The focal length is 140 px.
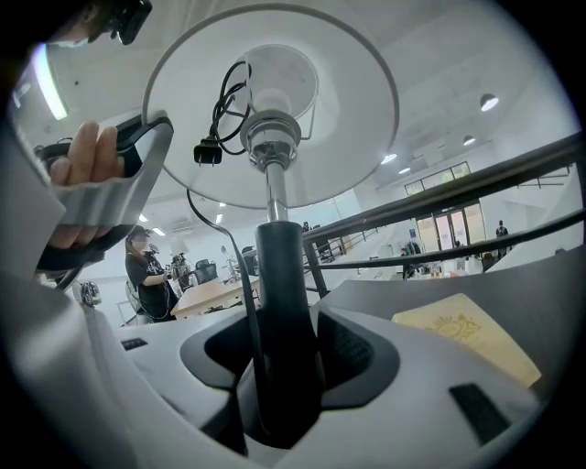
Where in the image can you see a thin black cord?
(221, 230)

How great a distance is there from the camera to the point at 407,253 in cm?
500.4

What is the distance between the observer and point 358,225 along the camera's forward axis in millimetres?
536

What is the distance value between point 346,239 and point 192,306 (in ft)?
12.628

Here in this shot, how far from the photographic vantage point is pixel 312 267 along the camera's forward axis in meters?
0.881

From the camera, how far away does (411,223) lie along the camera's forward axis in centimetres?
508.7

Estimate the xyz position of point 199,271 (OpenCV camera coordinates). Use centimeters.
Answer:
(-188.5, 75.0, 243.7)

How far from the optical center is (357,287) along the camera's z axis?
46.5 centimetres

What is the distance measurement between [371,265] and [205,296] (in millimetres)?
1288

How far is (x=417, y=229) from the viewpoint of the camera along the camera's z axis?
192.91 inches

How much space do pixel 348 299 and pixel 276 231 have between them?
43.0cm

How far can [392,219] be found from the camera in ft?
1.409

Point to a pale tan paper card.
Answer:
(467, 334)

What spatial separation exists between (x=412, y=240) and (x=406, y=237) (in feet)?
0.914

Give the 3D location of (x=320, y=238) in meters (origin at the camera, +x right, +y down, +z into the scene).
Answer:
(0.157, 0.023, 0.758)

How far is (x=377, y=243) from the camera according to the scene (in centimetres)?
430.5

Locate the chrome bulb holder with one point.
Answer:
(266, 138)

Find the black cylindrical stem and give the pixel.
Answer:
[279,294]
